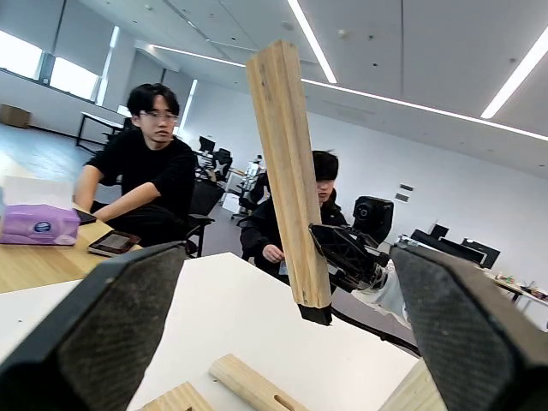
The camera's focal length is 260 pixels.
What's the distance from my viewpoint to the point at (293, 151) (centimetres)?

24.8 cm.

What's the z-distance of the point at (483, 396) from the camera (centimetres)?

5.1 cm from the camera.

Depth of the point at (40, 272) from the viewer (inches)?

Depth: 18.6 in.

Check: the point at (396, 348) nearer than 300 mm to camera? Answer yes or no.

No.

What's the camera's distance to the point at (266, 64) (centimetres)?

23.8 cm, roughly.

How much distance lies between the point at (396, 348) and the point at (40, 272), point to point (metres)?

That's roughly 0.794 m.

